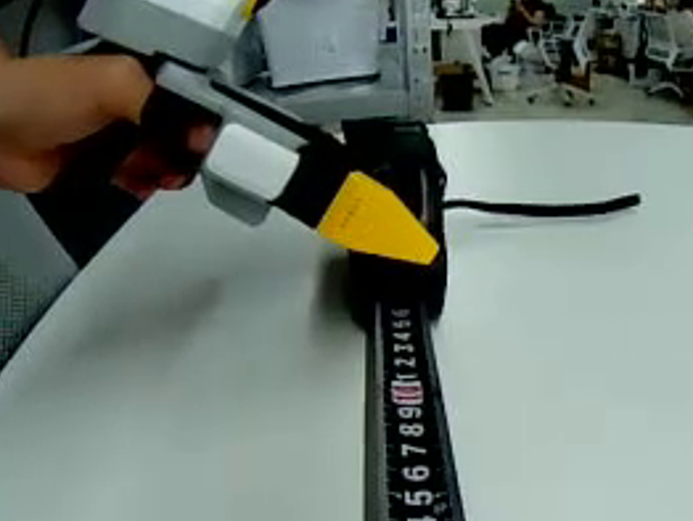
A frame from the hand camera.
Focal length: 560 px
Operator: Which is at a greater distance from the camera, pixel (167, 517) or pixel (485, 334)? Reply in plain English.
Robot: Of pixel (167, 517) and pixel (485, 334), the camera is farther from pixel (485, 334).
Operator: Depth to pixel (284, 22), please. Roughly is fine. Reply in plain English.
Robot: In camera coordinates, pixel (284, 22) has a depth of 47 in.
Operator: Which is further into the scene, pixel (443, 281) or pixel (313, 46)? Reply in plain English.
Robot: Seen from the camera, of pixel (443, 281) and pixel (313, 46) the further one is pixel (313, 46).
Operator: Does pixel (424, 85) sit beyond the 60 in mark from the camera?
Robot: no
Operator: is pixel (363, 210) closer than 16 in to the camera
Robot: yes
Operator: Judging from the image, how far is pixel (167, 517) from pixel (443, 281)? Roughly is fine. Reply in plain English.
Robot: The straight-line distance between pixel (167, 517) and pixel (443, 281) is 6 in.
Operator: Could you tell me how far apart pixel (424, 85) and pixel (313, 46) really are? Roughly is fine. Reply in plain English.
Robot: The distance of pixel (424, 85) from pixel (313, 46) is about 12 in.
